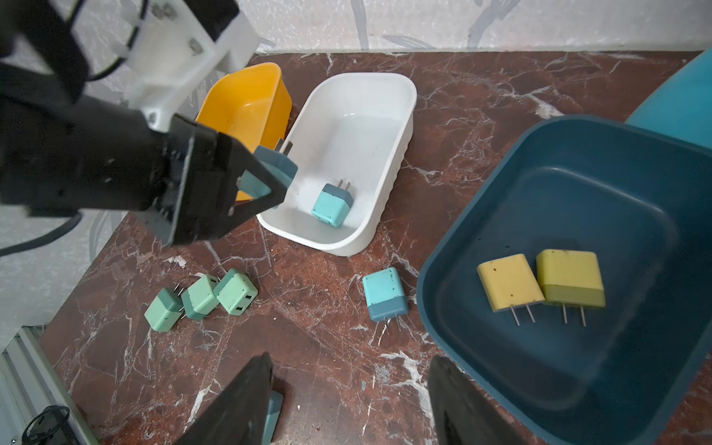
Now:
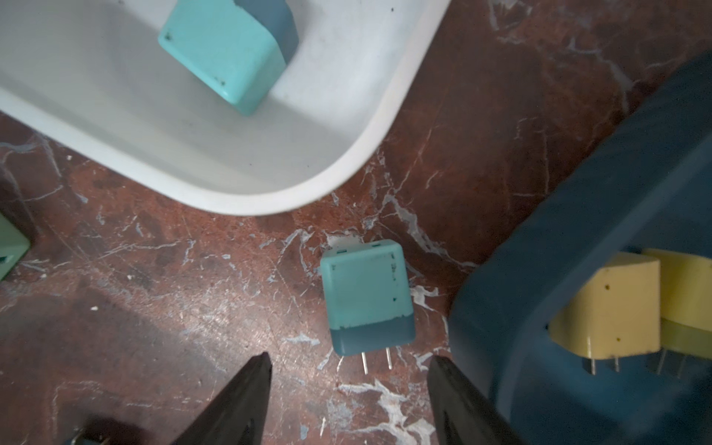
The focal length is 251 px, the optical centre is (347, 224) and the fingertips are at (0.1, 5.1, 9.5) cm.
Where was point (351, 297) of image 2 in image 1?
[375, 290]
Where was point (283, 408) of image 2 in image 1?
[352, 369]
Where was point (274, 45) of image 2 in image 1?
[345, 203]
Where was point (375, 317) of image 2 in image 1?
[386, 298]
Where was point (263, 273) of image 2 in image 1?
[341, 295]
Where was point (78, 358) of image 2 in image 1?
[266, 343]
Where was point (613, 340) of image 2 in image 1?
[508, 296]
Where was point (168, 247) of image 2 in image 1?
[304, 289]
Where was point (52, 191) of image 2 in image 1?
[267, 272]
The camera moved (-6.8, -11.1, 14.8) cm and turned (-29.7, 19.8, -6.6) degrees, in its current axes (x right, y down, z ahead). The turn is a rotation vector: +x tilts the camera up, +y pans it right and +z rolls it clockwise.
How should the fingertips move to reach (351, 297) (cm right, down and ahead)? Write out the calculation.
Match in image 1: (375, 290)
Lens distortion: small
Without the rotation = (375, 290) rotated by (29.7, -19.8, 6.6) degrees = (285, 153)
Shift in y = 153 - 297 = -144 px
Pixels from centre = 153 - 224 = -71 px
Depth = (focal length * move down - pixels from centre * move ahead) / shift = (251 * (-11.1) - (-71) * 14.8) / (-144) = (-2786.1 - (-1050.8)) / (-144) = -1735.3 / (-144) = 12.1 cm
Right of the camera ≈ 0.2 cm
Down from the camera ≈ 3.3 cm
Offset = (right, down, depth) - fingertips = (0.2, 3.3, 12.1) - (0.1, 5.1, 9.5) = (0.1, -1.8, 2.6) cm
Between the fingers? no
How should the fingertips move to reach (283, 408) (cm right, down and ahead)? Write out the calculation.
Match in image 1: (352, 369)
Lens distortion: small
Without the rotation = (352, 369) rotated by (29.7, -19.8, 6.6) degrees = (258, 223)
Shift in y = 223 - 408 = -185 px
Pixels from centre = 223 - 224 = -1 px
Depth = (focal length * move down - pixels from centre * move ahead) / shift = (251 * (-11.1) - (-1) * 14.8) / (-185) = (-2786.1 - (-14.8)) / (-185) = -2771.3 / (-185) = 15.0 cm
Right of the camera ≈ -3.8 cm
Down from the camera ≈ 10.3 cm
Offset = (right, down, depth) - fingertips = (-3.8, 10.3, 15.0) - (0.1, 5.1, 9.5) = (-3.9, 5.2, 5.5) cm
Between the fingers? no
